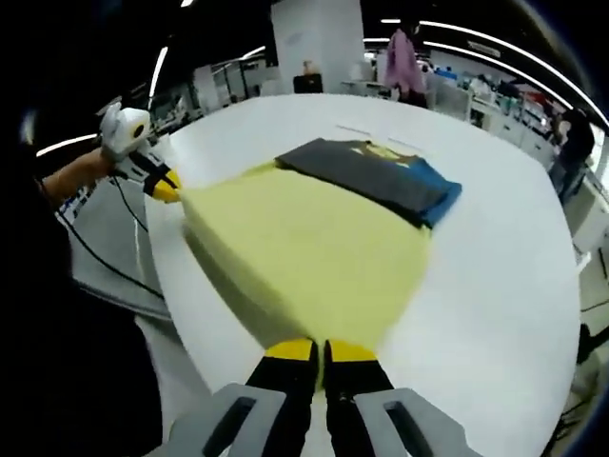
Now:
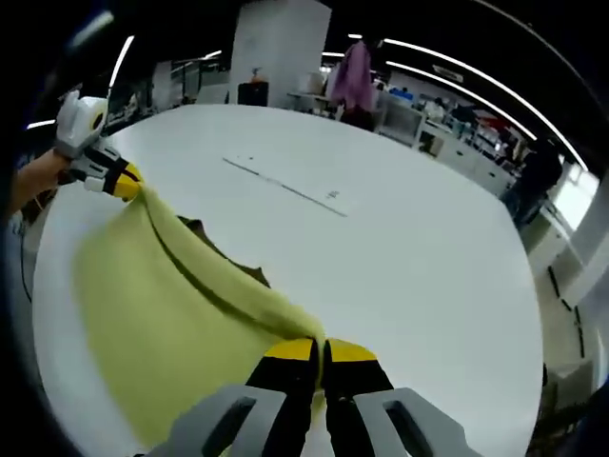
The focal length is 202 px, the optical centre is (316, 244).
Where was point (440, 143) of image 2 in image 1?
[488, 119]
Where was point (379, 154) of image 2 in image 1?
[440, 125]
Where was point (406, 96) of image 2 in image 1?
[451, 76]
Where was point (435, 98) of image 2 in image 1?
[478, 75]
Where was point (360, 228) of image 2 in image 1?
[440, 158]
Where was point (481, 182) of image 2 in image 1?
[529, 155]
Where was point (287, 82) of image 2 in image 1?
[338, 71]
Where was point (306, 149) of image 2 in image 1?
[392, 122]
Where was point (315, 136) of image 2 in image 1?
[392, 114]
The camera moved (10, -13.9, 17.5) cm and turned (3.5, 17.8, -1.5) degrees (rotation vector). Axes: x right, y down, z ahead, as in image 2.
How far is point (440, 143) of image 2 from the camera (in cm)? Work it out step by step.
Match in image 1: (488, 119)
Lens distortion: too large to triangulate
Depth ≈ 152.6 cm
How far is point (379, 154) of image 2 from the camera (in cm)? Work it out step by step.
Match in image 1: (440, 125)
Lens distortion: too large to triangulate
Depth ≈ 49.9 cm
